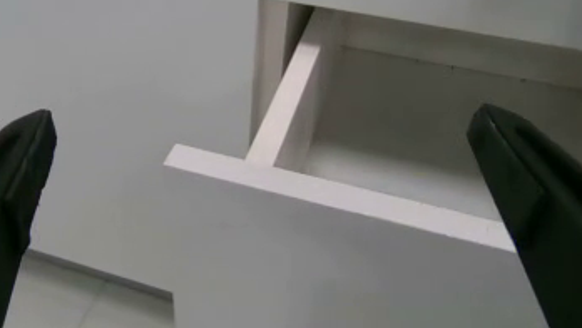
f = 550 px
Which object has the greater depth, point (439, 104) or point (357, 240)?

point (439, 104)

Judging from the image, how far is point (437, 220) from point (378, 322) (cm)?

8.7

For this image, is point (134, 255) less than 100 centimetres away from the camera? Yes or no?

Yes.

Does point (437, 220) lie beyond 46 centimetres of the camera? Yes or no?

No.

